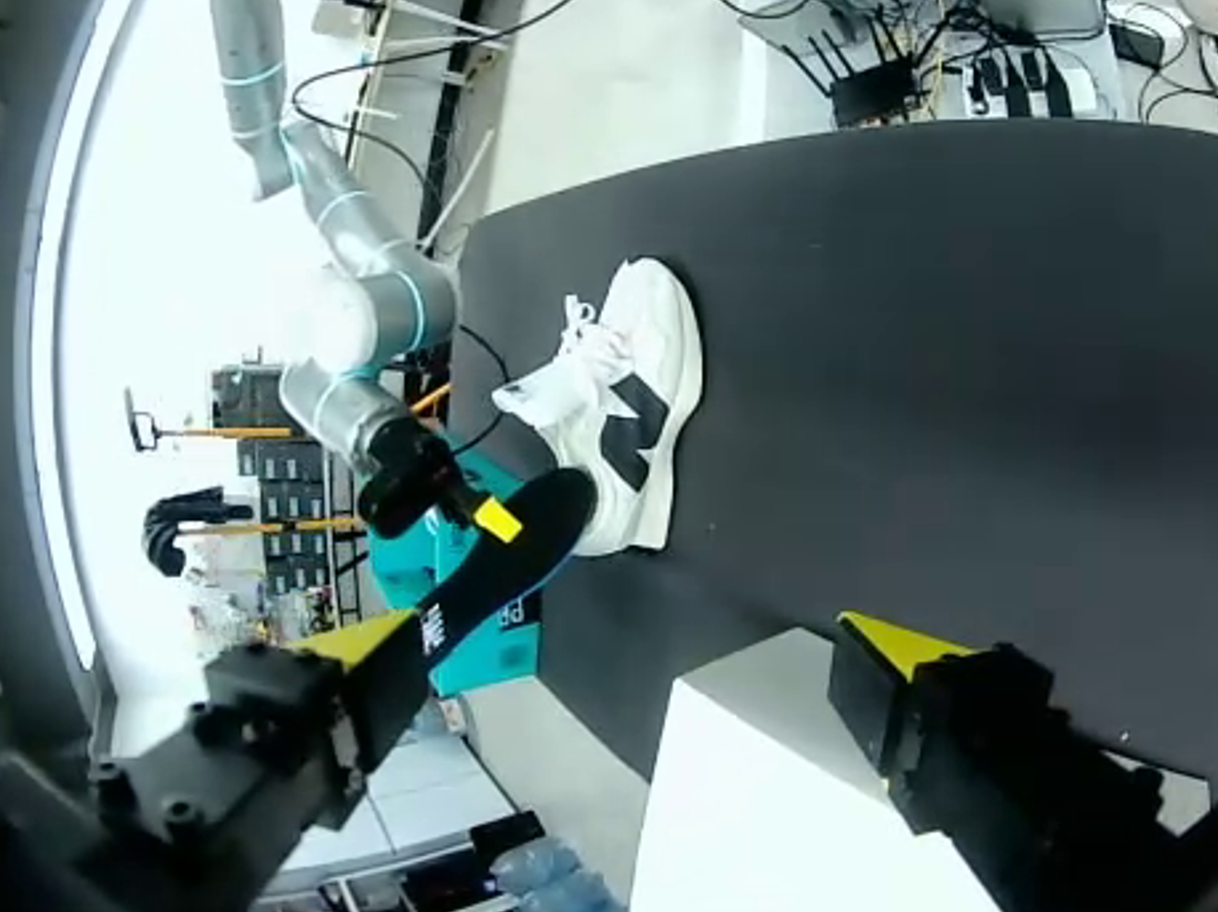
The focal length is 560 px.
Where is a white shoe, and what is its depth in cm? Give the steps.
Position in the image: (615, 370)
Opposite edges: (564, 299), (675, 499)
Apparent span = sqrt((675 - 564)**2 + (499 - 299)**2) = 229 px
True span ~ 22.0 cm
Distance = focal length * true span / apparent span = 560 * 22.0 / 229 = 53.8 cm
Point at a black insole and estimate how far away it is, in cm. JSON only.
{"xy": [472, 602], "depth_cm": 45.7}
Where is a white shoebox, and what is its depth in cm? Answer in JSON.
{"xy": [783, 878], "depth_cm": 25.4}
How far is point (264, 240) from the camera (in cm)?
264.7
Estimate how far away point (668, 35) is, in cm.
165.8
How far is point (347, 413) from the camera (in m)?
0.546
